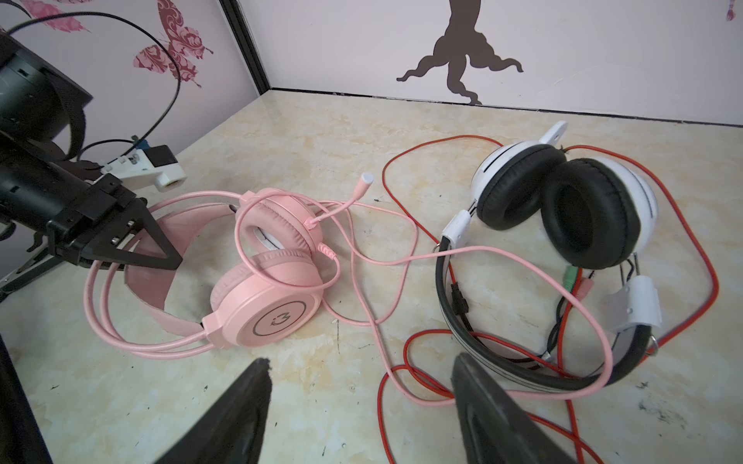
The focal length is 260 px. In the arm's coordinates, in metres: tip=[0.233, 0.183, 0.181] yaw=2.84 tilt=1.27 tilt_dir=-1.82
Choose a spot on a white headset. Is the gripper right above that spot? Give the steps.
White headset: at (563, 201)
Going straight down, the gripper lands at: (398, 442)
Offset right in the picture ≈ 0.199 m
Offset up in the picture ≈ 0.172 m
Picture right, in the arm's axes = (cos(yaw), sin(yaw)) = (cos(2.84), sin(2.84)) = (-0.955, 0.297)
Picture up, in the arm's axes = (-sin(yaw), cos(yaw)) = (-0.297, -0.955)
Move = offset right * picture right + offset up * picture up = 0.199 * (-0.955, 0.297) + 0.172 * (-0.297, -0.955) = (-0.241, -0.105) m
Target = tip + move = (0.233, 0.183) + (-0.241, -0.105) = (-0.008, 0.078) m
Distance to move = sqrt((-0.241)^2 + (-0.105)^2) = 0.263 m
Lined up (within 0.02 m)? 0.263 >= 0.02, so no
